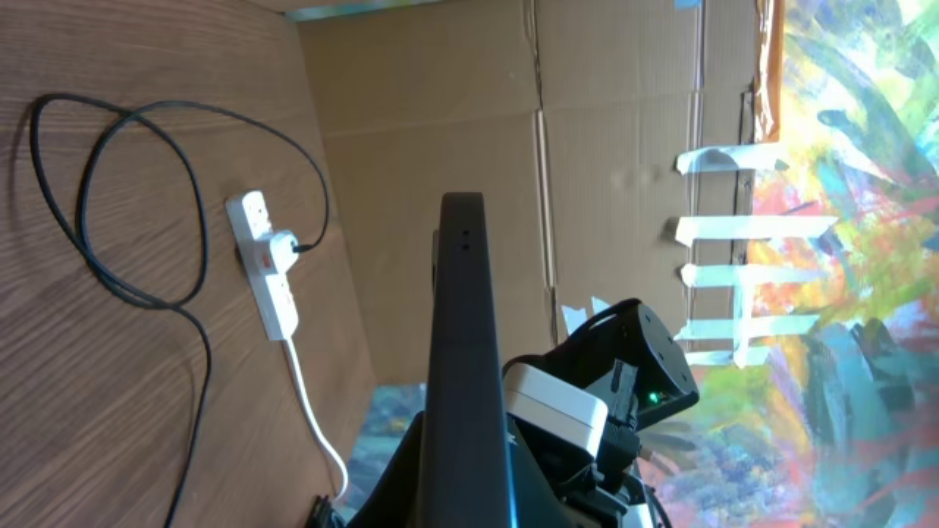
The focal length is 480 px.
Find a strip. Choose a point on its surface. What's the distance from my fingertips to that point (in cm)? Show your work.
Where the fingertips would meet: pixel (466, 433), depth ≈ 9.5 cm
Strip: pixel (699, 228), depth ≈ 100.7 cm
Forward = object depth - fingertip depth = 100.7 - 9.5 = 91.2 cm
Right of the fingertips ≈ 48.4 cm
Down from the fingertips ≈ -11.2 cm
Distance = √(forward² + right² + down²) = √(91.2² + 48.4² + (-11.2)²) = 103.9 cm
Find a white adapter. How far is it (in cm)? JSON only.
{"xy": [266, 247], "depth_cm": 61.0}
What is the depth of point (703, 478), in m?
1.252
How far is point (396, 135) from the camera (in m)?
0.968
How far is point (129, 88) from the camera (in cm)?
46.0
